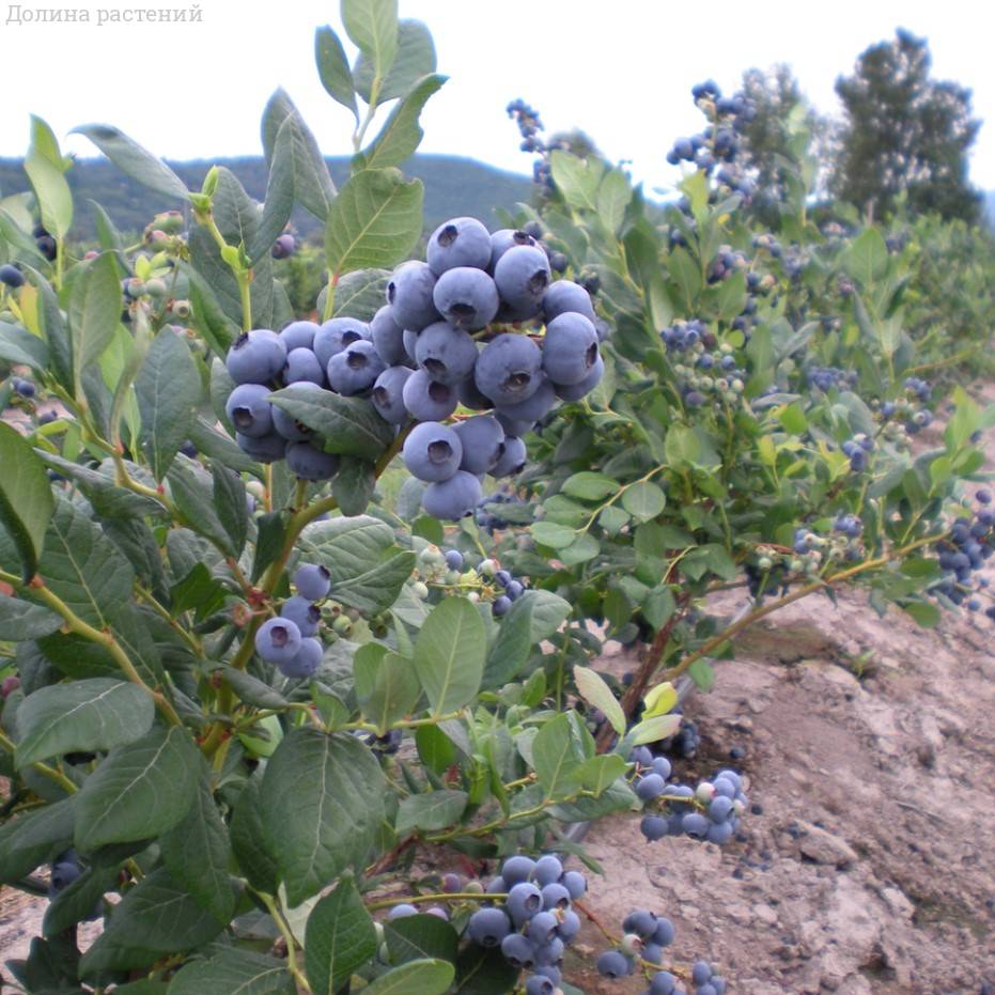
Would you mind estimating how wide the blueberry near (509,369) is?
Around 1.7 cm

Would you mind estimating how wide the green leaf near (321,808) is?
Around 3.5 cm

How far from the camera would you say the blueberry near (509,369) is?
Around 37.4 cm

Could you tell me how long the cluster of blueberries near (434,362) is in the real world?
Around 9.3 cm

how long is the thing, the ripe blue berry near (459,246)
Around 1.6 cm

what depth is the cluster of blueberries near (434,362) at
Around 37.3 cm

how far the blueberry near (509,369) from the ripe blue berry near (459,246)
Around 3.2 cm

